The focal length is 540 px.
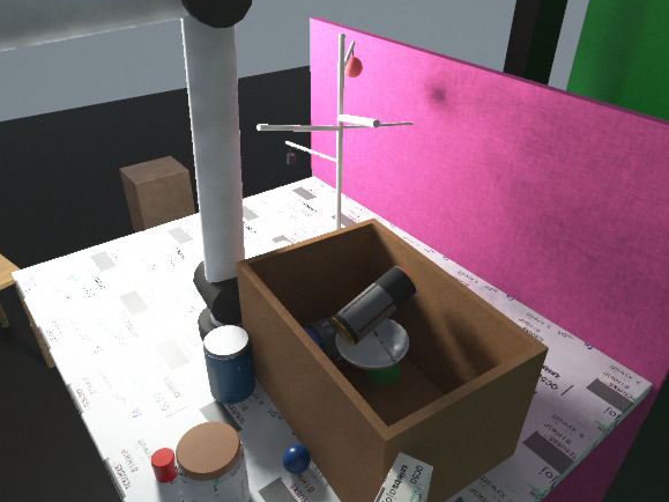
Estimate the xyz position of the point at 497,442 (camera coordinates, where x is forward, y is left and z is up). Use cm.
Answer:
(73.3, -22.6, -26.5)

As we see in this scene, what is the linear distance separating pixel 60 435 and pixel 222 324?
133.3 cm

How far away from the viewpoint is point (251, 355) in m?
0.85

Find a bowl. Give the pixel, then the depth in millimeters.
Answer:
(374,351), 826 millimeters

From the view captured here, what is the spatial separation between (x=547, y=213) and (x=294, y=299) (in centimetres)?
48.6

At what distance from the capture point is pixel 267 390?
2.885 feet

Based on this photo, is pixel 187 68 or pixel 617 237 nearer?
pixel 187 68

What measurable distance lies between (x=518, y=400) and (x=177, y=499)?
0.48 meters

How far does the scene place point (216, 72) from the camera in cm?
72.8

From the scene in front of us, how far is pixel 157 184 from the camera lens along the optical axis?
2783 mm

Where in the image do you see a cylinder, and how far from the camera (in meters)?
(164,465), 0.735 meters

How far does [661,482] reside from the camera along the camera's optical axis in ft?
5.82

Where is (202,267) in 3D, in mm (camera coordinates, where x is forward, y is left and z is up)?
(952, 232, -30)

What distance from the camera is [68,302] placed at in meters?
1.08

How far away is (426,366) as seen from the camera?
906mm

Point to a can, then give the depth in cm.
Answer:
(373,305), 78.0 cm

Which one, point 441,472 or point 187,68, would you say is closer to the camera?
point 441,472

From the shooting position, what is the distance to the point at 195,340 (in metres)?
0.99

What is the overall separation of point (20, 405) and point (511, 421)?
195.5 centimetres
